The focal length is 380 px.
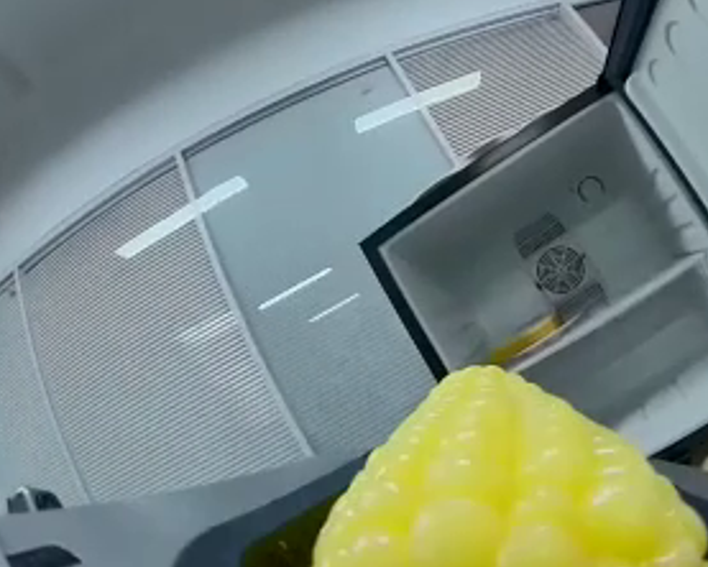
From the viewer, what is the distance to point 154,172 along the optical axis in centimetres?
192.1

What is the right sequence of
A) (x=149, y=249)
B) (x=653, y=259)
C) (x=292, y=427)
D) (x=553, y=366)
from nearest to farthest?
(x=653, y=259) < (x=553, y=366) < (x=292, y=427) < (x=149, y=249)

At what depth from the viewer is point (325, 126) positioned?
1792 mm

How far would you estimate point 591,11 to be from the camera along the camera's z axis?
1.706 m

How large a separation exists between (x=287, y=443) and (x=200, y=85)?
177.8cm

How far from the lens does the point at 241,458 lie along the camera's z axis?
1.622 m

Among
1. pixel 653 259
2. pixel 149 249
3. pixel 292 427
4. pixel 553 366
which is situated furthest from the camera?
pixel 149 249

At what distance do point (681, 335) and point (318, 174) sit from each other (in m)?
1.565

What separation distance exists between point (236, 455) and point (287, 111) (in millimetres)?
1547

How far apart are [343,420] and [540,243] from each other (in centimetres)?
118.2

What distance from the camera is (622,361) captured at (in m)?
0.532

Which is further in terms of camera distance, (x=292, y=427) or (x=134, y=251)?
(x=134, y=251)

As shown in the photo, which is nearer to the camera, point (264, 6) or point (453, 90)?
point (453, 90)

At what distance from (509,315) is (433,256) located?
177 millimetres

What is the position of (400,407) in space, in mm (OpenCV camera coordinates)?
(164, 490, 1505)

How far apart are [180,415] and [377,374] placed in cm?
89.7

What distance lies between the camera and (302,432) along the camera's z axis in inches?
62.24

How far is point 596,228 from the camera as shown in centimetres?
54.9

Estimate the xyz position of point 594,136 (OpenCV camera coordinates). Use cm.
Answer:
(31.9, -20.9, 44.0)

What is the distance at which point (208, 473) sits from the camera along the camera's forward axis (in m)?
1.650

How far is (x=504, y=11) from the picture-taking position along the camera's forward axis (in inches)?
66.59

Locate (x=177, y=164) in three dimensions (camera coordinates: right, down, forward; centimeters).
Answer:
(-87.5, -55.5, 189.8)

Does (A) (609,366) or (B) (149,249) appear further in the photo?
(B) (149,249)
